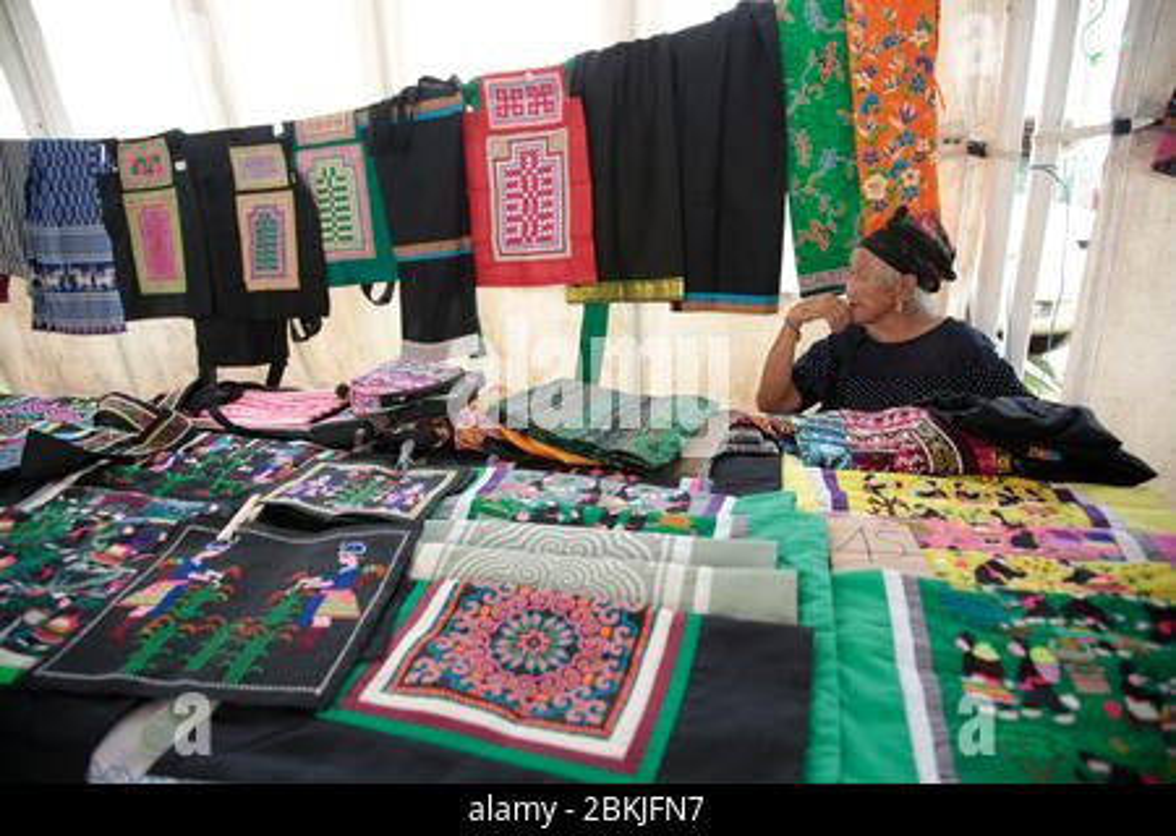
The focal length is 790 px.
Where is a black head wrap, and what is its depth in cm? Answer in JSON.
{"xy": [915, 249], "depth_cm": 168.6}
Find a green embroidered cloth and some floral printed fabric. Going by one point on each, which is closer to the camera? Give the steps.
Green embroidered cloth: pixel (346, 199), depth ≈ 207.1 cm
Floral printed fabric: pixel (531, 677), depth ≈ 91.3 cm
Comparison: 91.3 < 207.1
Answer: floral printed fabric
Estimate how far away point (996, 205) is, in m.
2.007
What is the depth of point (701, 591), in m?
0.995
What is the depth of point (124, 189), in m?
2.266
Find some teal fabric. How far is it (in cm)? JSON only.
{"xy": [814, 615], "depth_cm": 97.4}
